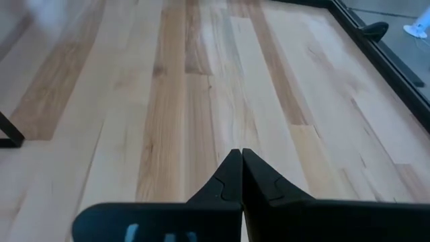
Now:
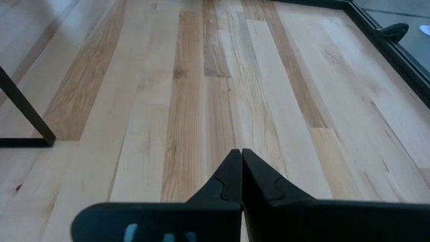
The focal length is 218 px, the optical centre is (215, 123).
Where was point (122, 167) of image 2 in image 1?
[96, 167]
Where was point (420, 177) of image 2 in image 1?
[396, 172]
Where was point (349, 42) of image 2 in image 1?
[332, 40]
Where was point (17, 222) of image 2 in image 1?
out of view
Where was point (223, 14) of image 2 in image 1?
[207, 11]
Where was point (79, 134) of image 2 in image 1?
[51, 134]
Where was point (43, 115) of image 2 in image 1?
[11, 114]
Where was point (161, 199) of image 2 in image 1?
[136, 199]
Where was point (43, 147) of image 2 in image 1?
[10, 148]
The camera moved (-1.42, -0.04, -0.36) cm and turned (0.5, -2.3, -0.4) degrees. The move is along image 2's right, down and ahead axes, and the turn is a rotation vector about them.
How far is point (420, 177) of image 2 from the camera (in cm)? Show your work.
In image 1: (396, 172)
Lens distortion: small
With the camera's turn undone = (396, 172) rotated by (-0.5, 2.3, 0.4) degrees = (411, 177)
Shift in x = 411 - 420 = -9 px, too small to triangulate
Depth: about 26.0 cm
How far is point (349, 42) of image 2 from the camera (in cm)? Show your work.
In image 1: (332, 40)
Lens distortion: small
With the camera's turn undone = (332, 40) rotated by (-0.5, 2.3, 0.4) degrees = (344, 41)
Shift in x = 344 - 349 = -5 px, too small to triangulate
Depth: about 44.9 cm
